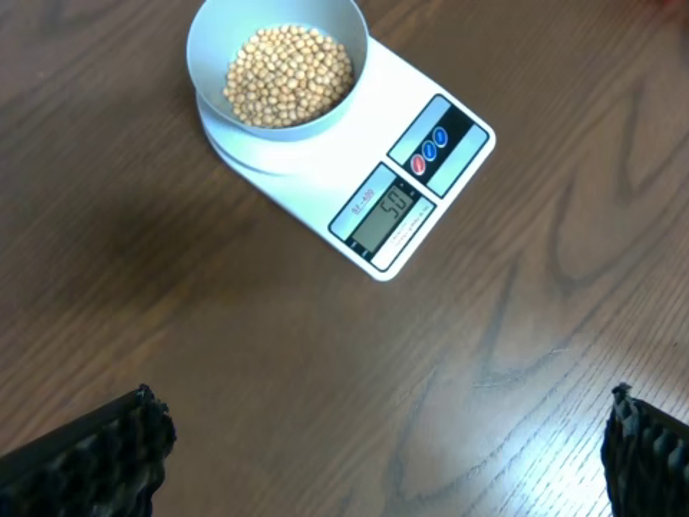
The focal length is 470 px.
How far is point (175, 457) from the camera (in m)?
0.338
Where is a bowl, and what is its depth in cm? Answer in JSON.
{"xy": [217, 50], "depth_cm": 33.0}
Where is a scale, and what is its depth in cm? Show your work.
Pixel: (366, 180)
Opposite edges: (281, 206), (396, 56)
Size in the image = √((396 - 281)² + (206 - 56)²) = 189 px
True size ≈ 15.3 cm
Depth = focal length · true size / size in the image = 470 · 15.3 / 189 = 38.0 cm
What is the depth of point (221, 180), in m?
0.377
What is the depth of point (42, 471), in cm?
6.4
